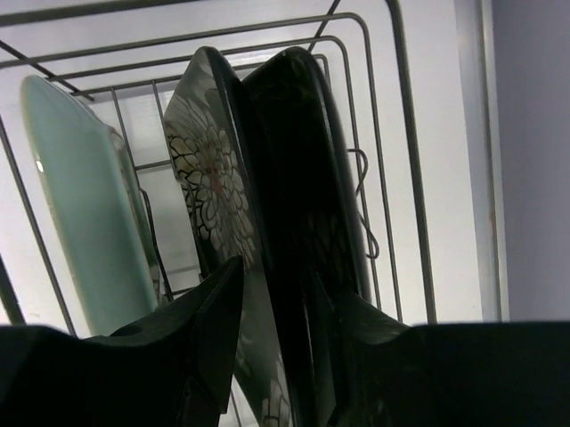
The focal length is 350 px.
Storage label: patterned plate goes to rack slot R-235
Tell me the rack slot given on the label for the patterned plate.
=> The label gives rack slot R-235 for the patterned plate.
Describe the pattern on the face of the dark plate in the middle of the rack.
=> It has a pale, flower-like design of layered petals on a dark background.
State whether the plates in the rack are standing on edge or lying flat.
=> Standing on edge
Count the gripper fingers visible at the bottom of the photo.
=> Two
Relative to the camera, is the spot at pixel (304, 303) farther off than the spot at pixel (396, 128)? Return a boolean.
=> False
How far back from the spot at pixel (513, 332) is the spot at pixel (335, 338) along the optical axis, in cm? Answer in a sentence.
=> With the spot at pixel (513, 332) set to zero depth, the spot at pixel (335, 338) sits at 3.1 centimeters.
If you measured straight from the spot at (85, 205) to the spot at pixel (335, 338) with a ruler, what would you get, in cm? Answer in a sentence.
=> Measured in 3D, the distance from the spot at (85, 205) to the spot at pixel (335, 338) is 13.7 centimeters.
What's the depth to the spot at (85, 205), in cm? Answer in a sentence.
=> The camera sees the spot at (85, 205) at a depth of 15.5 centimeters.
